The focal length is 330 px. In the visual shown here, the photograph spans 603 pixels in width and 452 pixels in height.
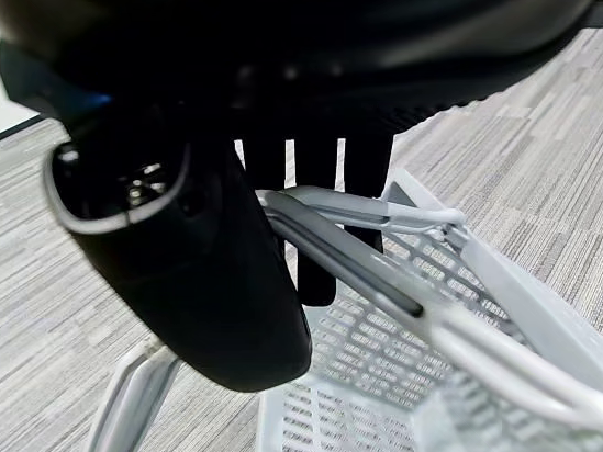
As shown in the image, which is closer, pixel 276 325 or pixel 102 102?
pixel 102 102

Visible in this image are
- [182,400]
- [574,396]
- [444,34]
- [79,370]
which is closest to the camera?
[444,34]

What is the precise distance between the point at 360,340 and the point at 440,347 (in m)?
0.303

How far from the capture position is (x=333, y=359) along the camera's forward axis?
36.8cm

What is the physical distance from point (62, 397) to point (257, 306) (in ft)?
3.129

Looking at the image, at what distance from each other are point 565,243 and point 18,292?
158.3 cm

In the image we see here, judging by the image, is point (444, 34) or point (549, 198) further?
point (549, 198)

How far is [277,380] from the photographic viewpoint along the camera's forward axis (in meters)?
0.095

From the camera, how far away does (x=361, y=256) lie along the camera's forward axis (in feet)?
0.301

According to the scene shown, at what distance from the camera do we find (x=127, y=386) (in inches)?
4.48

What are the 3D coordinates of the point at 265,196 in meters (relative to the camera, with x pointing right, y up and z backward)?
(-0.010, 0.008, -0.093)

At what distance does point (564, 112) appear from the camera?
1.201 metres

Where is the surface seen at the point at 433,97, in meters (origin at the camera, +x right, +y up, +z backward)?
(0.024, 0.024, -0.063)

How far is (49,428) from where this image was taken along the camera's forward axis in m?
0.698

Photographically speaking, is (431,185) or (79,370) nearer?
(79,370)

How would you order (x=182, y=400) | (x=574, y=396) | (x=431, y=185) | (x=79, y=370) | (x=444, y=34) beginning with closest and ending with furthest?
(x=444, y=34), (x=574, y=396), (x=182, y=400), (x=79, y=370), (x=431, y=185)

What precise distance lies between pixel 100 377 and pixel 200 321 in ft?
2.978

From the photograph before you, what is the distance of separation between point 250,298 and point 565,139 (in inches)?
53.01

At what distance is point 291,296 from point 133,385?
0.076 m

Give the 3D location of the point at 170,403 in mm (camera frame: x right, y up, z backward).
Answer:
(-280, -379, -688)

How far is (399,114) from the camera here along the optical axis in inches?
2.80

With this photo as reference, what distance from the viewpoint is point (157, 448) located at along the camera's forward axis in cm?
62.6

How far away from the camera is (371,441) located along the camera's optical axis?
0.333m
